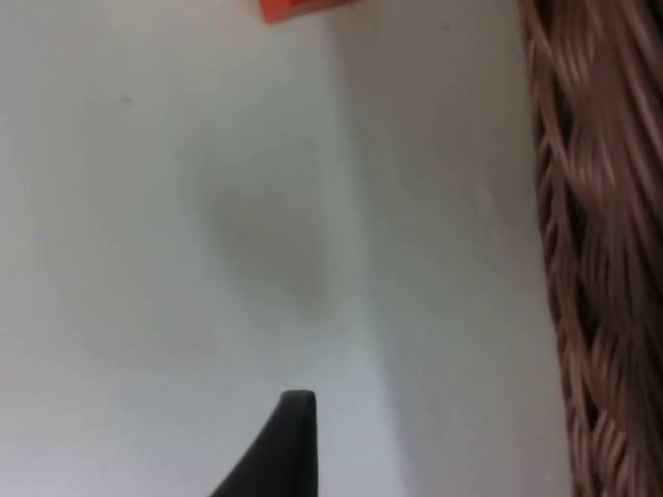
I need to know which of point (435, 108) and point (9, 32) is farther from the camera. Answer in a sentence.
Point (435, 108) lies farther out.

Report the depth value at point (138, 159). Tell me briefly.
About 14.6 centimetres from the camera.

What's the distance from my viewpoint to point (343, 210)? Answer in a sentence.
Point (343, 210) sits about 15.9 centimetres away.

